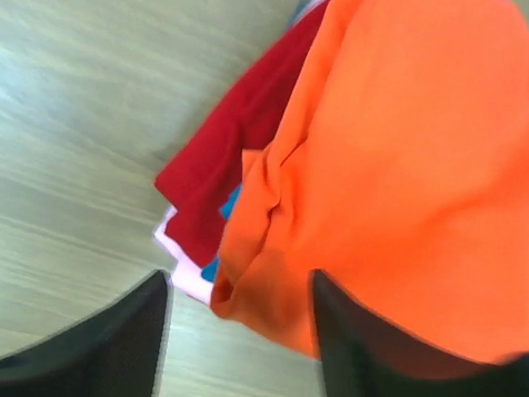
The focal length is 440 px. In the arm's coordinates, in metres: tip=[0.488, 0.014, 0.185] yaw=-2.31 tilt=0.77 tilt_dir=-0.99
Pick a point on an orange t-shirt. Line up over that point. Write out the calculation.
Orange t-shirt: pixel (431, 171)
Where the gripper would land: (206, 240)
Gap right in the image ~ 0.093 m
Gap up in the image ~ 0.035 m
Image right, in the arm's axes = (cos(yaw), sin(yaw)) = (cos(-2.31), sin(-2.31)) = (-0.674, -0.739)
Image up, in the arm's axes = (-sin(yaw), cos(yaw)) = (0.739, -0.674)
Move = gap right * image right + gap up * image up = 0.093 * (-0.674, -0.739) + 0.035 * (0.739, -0.674) = (-0.037, -0.092) m
Goal = tip + move = (0.488, 0.014) + (-0.037, -0.092) = (0.451, -0.078) m
Length of the move = sqrt((-0.037)**2 + (-0.092)**2) = 0.099 m
Lined up before moving (within 0.02 m)? 0.099 >= 0.02, so no
